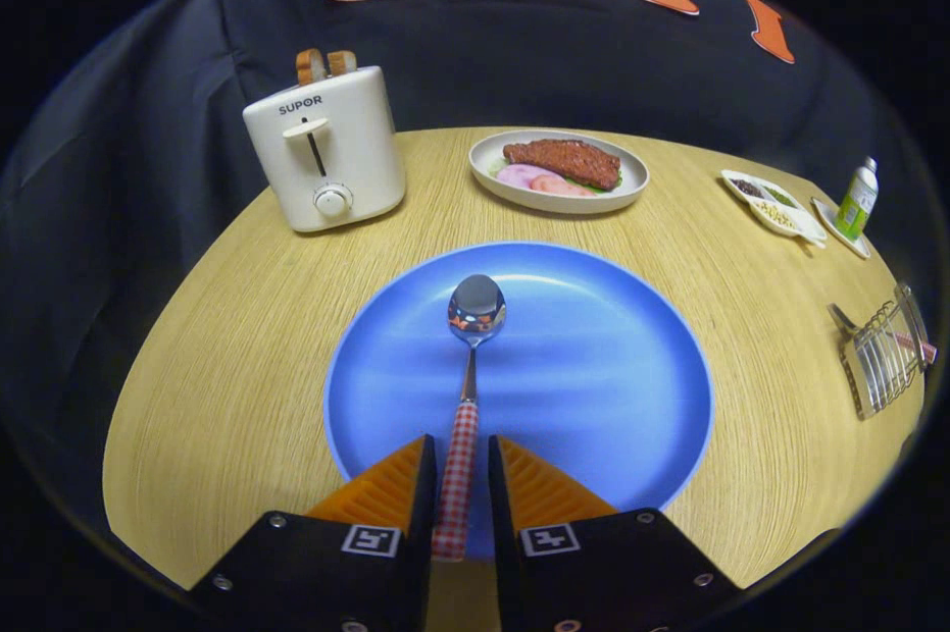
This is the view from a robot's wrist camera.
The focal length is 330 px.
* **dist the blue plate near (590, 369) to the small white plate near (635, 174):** 28.0cm.
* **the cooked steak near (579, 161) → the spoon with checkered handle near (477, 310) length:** 25.1cm.
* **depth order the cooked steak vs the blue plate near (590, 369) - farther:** The cooked steak.
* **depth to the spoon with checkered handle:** 20.2cm.
